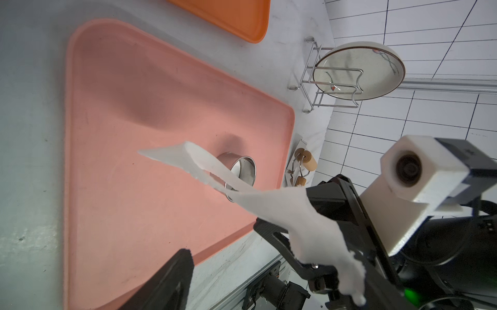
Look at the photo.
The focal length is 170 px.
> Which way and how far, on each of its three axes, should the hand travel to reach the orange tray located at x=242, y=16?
0.6 inches to the left / 5.5 inches up / 9.4 inches forward
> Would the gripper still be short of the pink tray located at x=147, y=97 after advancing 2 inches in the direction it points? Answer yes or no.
yes
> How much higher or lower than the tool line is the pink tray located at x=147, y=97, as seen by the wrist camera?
2.3 inches up
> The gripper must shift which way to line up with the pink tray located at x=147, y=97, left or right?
left
